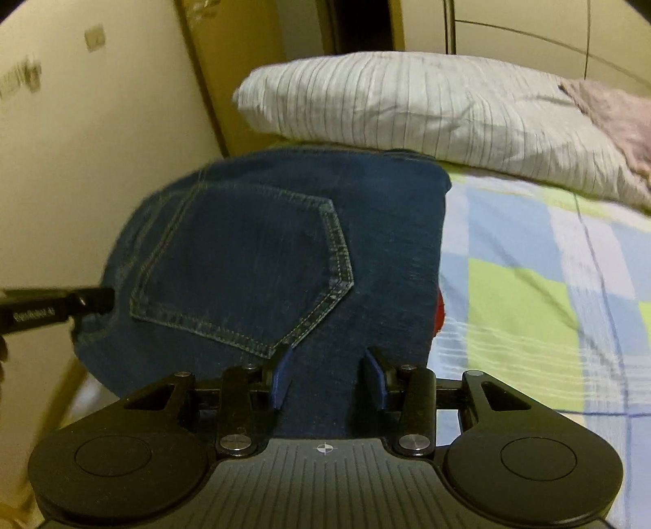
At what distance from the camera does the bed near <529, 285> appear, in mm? 288
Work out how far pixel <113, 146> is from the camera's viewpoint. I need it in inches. 33.8
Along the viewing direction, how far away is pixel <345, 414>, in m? 0.143
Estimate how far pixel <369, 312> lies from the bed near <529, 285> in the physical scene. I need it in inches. 9.5
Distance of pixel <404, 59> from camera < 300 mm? Nope
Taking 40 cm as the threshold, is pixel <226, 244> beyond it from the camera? Nope
